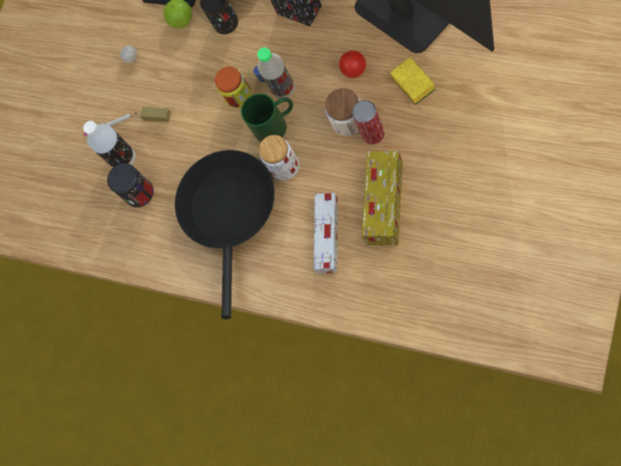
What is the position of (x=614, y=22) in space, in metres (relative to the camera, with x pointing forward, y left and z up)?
(2.186, -0.686, 0.476)

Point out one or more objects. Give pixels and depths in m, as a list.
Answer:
- box (382, 198): 2.106 m
- jar (232, 86): 2.245 m

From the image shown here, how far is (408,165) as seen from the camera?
219.1 centimetres

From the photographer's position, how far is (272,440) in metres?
2.86

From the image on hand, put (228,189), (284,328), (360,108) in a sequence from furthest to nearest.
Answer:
(284,328)
(228,189)
(360,108)

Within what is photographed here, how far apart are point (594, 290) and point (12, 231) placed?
54.04 inches

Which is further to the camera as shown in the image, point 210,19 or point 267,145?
point 210,19

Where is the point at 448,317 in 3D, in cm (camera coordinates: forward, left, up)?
(206.5, -29.4, -18.0)

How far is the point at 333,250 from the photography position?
2.13 m

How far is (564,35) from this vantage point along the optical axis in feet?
7.23

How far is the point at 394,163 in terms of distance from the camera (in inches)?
83.64

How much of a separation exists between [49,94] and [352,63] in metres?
0.80

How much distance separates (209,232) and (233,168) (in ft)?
0.54

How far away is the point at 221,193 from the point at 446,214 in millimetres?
529

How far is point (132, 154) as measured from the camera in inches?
92.07

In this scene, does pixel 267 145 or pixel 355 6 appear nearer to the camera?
pixel 267 145

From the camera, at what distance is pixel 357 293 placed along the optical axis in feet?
6.97

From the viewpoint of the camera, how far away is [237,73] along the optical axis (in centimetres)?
225.3
